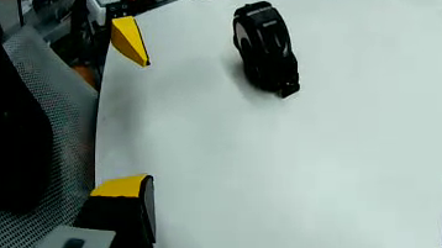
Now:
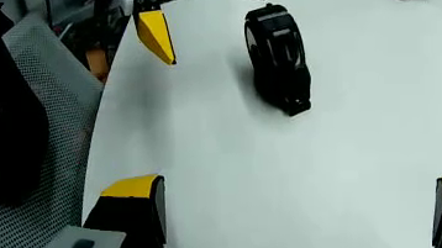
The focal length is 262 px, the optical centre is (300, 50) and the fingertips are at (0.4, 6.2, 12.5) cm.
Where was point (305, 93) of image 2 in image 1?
[294, 76]
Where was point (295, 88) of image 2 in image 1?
[285, 72]
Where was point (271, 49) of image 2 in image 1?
[261, 39]
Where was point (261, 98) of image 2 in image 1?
[253, 85]
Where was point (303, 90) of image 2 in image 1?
[292, 74]
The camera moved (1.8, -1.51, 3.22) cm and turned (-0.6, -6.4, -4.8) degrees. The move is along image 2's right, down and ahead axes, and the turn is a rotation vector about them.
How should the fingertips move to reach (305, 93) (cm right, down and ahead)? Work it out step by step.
Match in image 1: (294, 76)
Lens distortion: small
With the camera's turn undone = (294, 76) rotated by (0.6, 6.4, 4.8) degrees = (321, 74)
Disparity in y = 74 − 93 = -19 px
Pixels from centre = 74 − 50 = 24 px
Depth = (focal length × move down − pixels from centre × move ahead) ÷ disparity = (262 × (-1.51) − 24 × 3.22) ÷ (-19) = (-395.62 − 77.28) ÷ (-19) = -472.9 ÷ (-19) = 24.9 cm
Right of the camera = (x − centre x) × depth ÷ focal length = (305 − 300) × 24.9 ÷ 262 = 0.5 cm
Down from the camera = (y − centre y) × depth ÷ focal length = (93 − 50) × 24.9 ÷ 262 = 4.1 cm
From the fingertips = (right, down, depth) − fingertips = (0.5, 4.1, 24.9) − (0.4, 6.2, 12.5) = (0.1, -2.1, 12.4) cm
Between the fingers? no
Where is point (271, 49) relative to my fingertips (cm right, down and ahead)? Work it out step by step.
Match in image 1: (261, 39)
Lens distortion: small
With the camera's turn undone = (261, 39) rotated by (0.6, 6.4, 4.8) degrees = (292, 34)
Disparity in x = 292 − 271 = 21 px
Pixels from centre = 292 − 300 = -8 px
Depth = (focal length × move right − pixels from centre × move ahead) ÷ disparity = (262 × 1.8 − (-8) × 3.22) ÷ 21 = (471.6 − (-25.76)) ÷ 21 = 497.36 ÷ 21 = 23.7 cm
Right of the camera = (x − centre x) × depth ÷ focal length = (271 − 300) × 23.7 ÷ 262 = -2.6 cm
Down from the camera = (y − centre y) × depth ÷ focal length = (49 − 50) × 23.7 ÷ 262 = -0.1 cm
From the fingertips = (right, down, depth) − fingertips = (-2.6, -0.1, 23.7) − (0.4, 6.2, 12.5) = (-3.0, -6.3, 11.2) cm
Between the fingers? no
